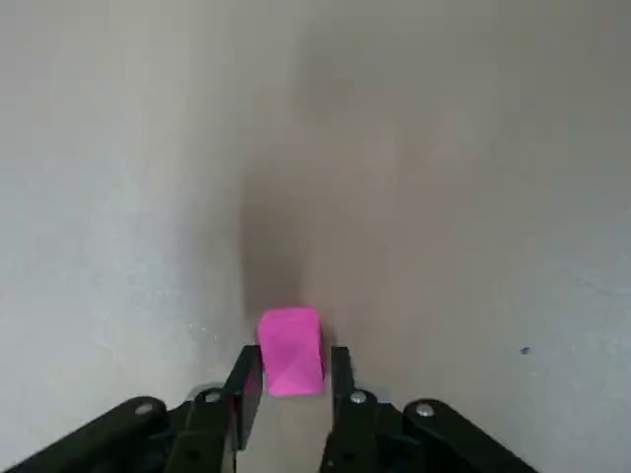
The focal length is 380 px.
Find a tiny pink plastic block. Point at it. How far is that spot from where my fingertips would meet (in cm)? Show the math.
Where the fingertips would meet: pixel (297, 366), depth: about 15.6 cm
Tiny pink plastic block: pixel (290, 335), depth: about 14.8 cm
Ahead = object depth - fingertip depth = 14.8 - 15.6 = -0.8 cm
Right of the fingertips: about -0.2 cm
Down from the fingertips: about -1.4 cm
Total distance = sqrt(ahead^2 + right^2 + down^2) = sqrt((-0.8)^2 + (-0.2)^2 + (-1.4)^2) = 1.6 cm
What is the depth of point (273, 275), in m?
0.157
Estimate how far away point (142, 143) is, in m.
0.149
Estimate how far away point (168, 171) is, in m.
0.151
